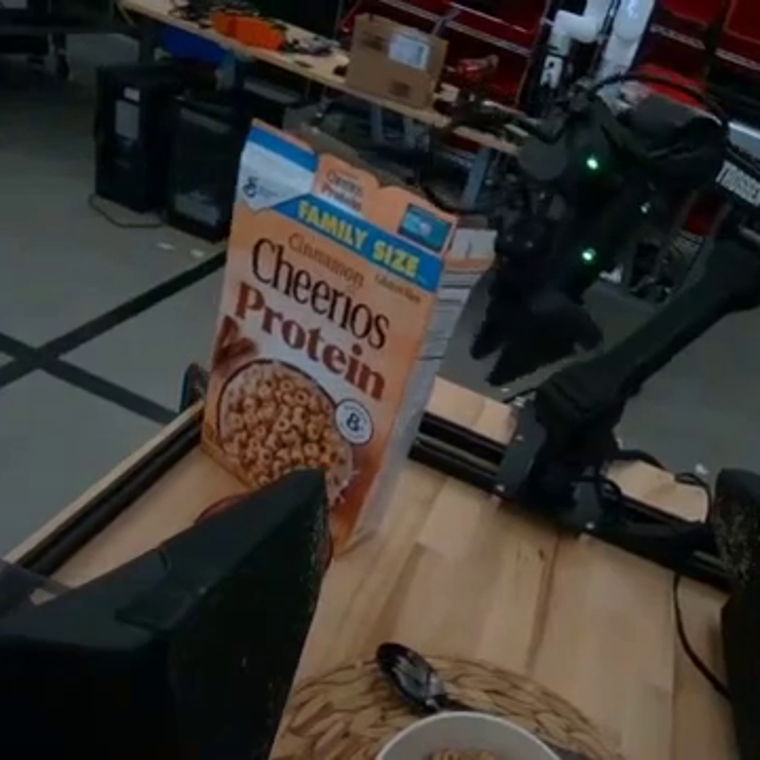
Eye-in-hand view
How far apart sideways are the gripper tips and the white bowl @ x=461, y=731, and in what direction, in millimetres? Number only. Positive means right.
-19
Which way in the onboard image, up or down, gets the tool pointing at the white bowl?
down
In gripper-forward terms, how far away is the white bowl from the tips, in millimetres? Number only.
255
